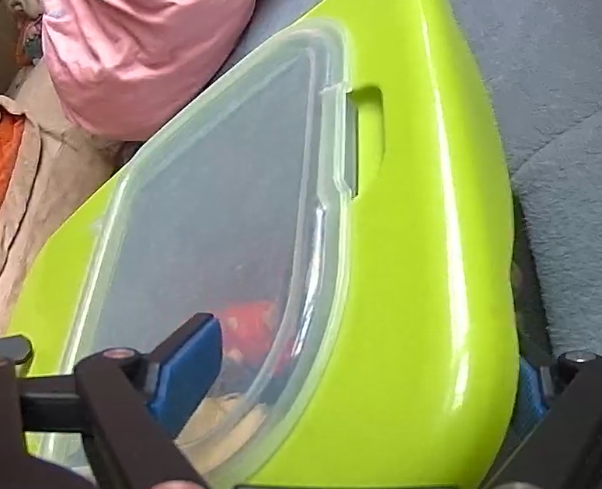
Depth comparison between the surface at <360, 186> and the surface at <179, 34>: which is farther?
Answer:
The surface at <179, 34>.
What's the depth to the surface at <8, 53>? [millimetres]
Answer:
2163 mm.
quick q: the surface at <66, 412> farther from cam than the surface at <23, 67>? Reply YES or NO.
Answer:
NO.
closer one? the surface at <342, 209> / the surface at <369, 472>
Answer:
The surface at <369, 472>.
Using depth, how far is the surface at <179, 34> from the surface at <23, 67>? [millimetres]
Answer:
1470 mm.
